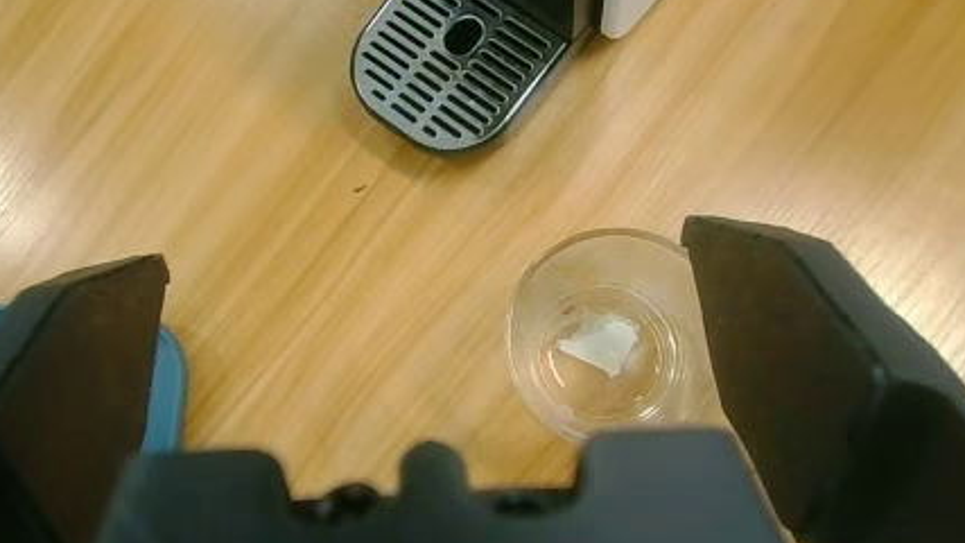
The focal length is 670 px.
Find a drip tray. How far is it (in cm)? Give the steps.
Location: (450, 62)
Edge pixels: (374, 19), (518, 109)
Size in pixels = √((518 - 374)² + (109 - 19)²) = 170 px
True size ≈ 8.1 cm
Depth = focal length × true size / size in pixels = 670 × 8.1 / 170 = 31.9 cm
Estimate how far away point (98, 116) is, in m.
0.361
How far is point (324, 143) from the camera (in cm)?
33.5
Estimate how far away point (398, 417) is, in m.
0.307
